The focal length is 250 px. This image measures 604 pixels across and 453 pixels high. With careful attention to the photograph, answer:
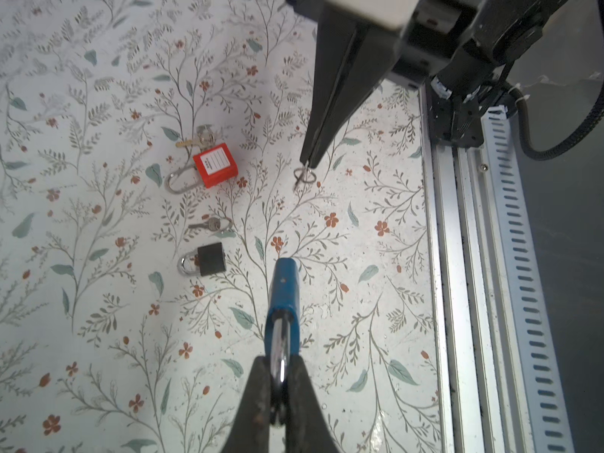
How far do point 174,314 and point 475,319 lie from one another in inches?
13.33

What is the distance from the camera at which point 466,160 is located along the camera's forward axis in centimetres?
37.5

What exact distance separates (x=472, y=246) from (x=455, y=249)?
0.076ft

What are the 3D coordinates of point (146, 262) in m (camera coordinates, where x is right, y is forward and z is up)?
(-0.182, 0.279, -0.039)

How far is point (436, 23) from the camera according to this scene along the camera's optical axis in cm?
13.6

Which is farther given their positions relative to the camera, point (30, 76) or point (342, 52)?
point (30, 76)

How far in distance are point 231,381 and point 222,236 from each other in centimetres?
14.6

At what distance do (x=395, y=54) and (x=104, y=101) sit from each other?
39.8cm

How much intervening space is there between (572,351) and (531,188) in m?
0.185

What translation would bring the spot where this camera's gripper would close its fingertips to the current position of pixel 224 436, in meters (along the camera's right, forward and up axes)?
(-0.066, 0.147, -0.140)

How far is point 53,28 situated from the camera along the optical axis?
367mm

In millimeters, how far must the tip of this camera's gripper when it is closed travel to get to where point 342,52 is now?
149

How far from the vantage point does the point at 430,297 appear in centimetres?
30.9

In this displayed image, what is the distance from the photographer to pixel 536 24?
28.4 cm

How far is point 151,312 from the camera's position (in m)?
0.264

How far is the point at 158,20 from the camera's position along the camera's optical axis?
0.394m

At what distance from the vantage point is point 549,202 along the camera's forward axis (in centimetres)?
36.7

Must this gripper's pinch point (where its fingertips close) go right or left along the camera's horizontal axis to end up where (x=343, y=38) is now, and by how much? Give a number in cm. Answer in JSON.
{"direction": "right", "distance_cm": 3.2}

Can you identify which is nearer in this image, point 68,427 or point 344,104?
point 344,104

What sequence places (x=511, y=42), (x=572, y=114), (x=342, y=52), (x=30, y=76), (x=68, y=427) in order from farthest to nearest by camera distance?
(x=572, y=114) → (x=30, y=76) → (x=511, y=42) → (x=68, y=427) → (x=342, y=52)

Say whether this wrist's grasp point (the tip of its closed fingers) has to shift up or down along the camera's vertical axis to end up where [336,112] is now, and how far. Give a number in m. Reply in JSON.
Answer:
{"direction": "up", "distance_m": 0.114}

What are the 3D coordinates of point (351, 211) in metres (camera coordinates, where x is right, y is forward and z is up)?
(0.060, 0.331, 0.019)

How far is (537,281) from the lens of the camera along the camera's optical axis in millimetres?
330

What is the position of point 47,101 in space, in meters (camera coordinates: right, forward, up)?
(-0.364, 0.326, 0.168)

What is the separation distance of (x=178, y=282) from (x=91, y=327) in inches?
3.86

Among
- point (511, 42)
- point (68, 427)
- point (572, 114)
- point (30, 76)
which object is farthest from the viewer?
point (572, 114)
